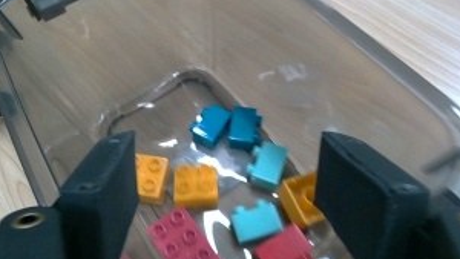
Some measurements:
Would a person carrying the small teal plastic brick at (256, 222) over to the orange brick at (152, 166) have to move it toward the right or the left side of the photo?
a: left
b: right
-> a: left
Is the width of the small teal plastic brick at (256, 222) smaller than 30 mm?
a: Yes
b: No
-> a: Yes
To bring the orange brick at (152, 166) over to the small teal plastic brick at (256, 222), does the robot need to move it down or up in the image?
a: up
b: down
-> b: down
